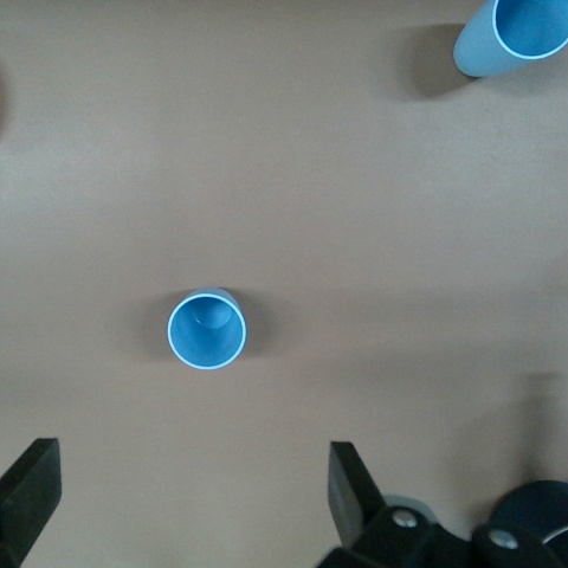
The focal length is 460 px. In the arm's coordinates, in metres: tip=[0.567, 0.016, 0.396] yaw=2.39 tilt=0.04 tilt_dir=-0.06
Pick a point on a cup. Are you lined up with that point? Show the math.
Cup: at (206, 324)
Where the gripper would land: (225, 298)
Error right in the picture ≈ -0.026 m
Error up in the picture ≈ -0.043 m
Picture right, in the arm's axes = (cos(yaw), sin(yaw)) = (cos(2.39), sin(2.39)) = (-0.731, 0.683)
Picture up, in the arm's axes = (-sin(yaw), cos(yaw)) = (-0.683, -0.731)
Move = error right × picture right + error up × picture up = -0.026 × (-0.731, 0.683) + (-0.043) × (-0.683, -0.731) = (0.048, 0.014) m
Goal = tip + move = (0.567, 0.016) + (0.048, 0.014) = (0.615, 0.030) m
Length of the move = √(0.048² + 0.014²) = 0.050 m
Lined up (within 0.02 m)? 0.050 ≥ 0.02, so no
